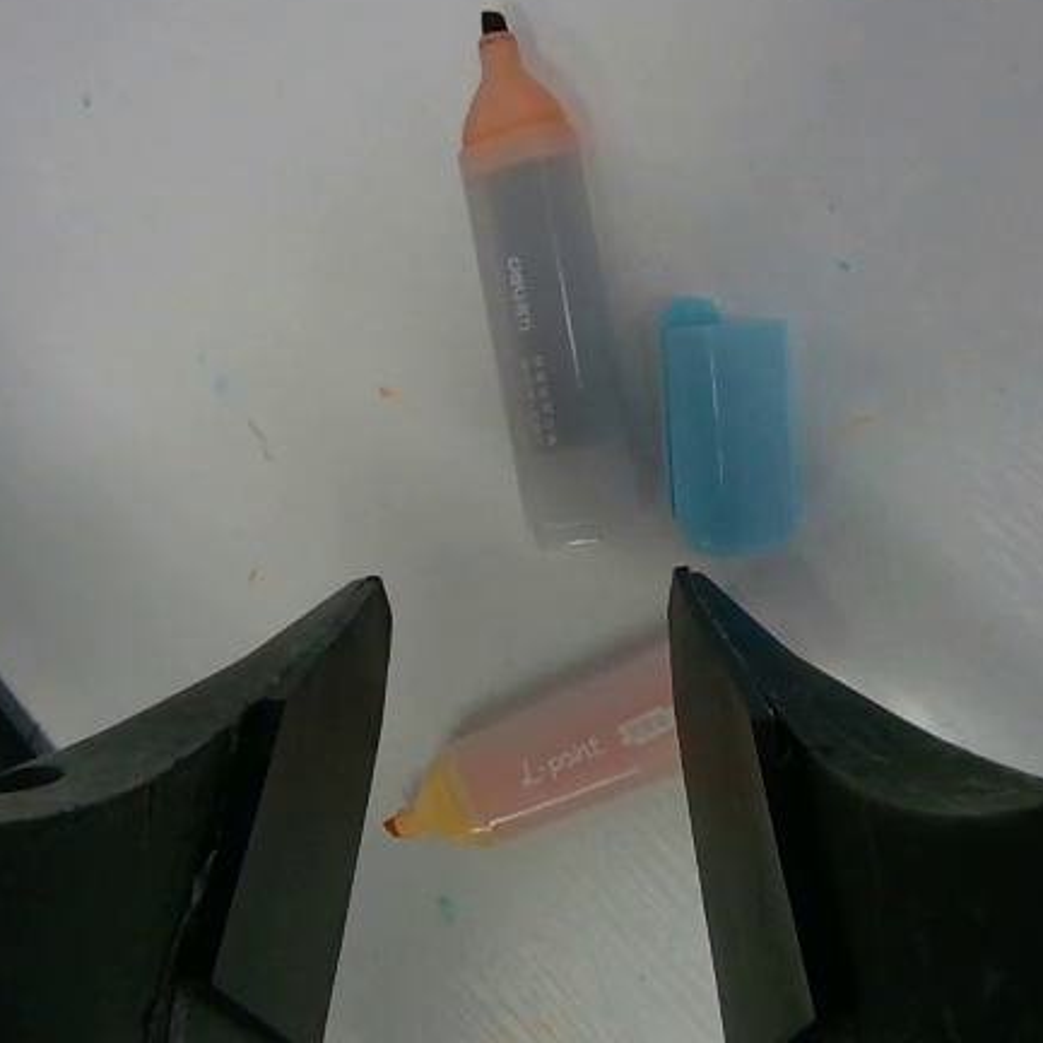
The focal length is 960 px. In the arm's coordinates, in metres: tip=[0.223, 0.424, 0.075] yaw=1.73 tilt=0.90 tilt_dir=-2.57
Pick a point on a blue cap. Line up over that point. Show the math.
Blue cap: pixel (731, 458)
Spot straight below the gripper: (631, 554)
Offset right in the image ≈ 0.026 m
Offset up in the image ≈ 0.020 m
Image right, in the arm's axes = (cos(yaw), sin(yaw)) = (cos(1.73), sin(1.73)) = (-0.159, 0.987)
Image up, in the arm's axes = (-sin(yaw), cos(yaw)) = (-0.987, -0.159)
Move = offset right × image right + offset up × image up = 0.026 × (-0.159, 0.987) + 0.020 × (-0.987, -0.159) = (-0.024, 0.022) m
New position = tip + move = (0.223, 0.424) + (-0.024, 0.022) = (0.199, 0.446) m
Length of the move = √((-0.024)² + 0.022²) = 0.033 m
Lined up to begin with (within 0.02 m)? 0.033 ≥ 0.02, so no
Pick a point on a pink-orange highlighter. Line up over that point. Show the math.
Pink-orange highlighter: pixel (596, 740)
Spot straight below the gripper: (631, 554)
Offset right in the image ≈ -0.005 m
Offset up in the image ≈ -0.036 m
Image right, in the arm's axes = (cos(yaw), sin(yaw)) = (cos(1.73), sin(1.73)) = (-0.159, 0.987)
Image up, in the arm's axes = (-sin(yaw), cos(yaw)) = (-0.987, -0.159)
Move = offset right × image right + offset up × image up = -0.005 × (-0.159, 0.987) + (-0.036) × (-0.987, -0.159) = (0.036, 0.001) m
New position = tip + move = (0.223, 0.424) + (0.036, 0.001) = (0.259, 0.425) m
Length of the move = √(0.036² + 0.001²) = 0.036 m
Lined up to begin with (within 0.02 m)? 0.036 ≥ 0.02, so no
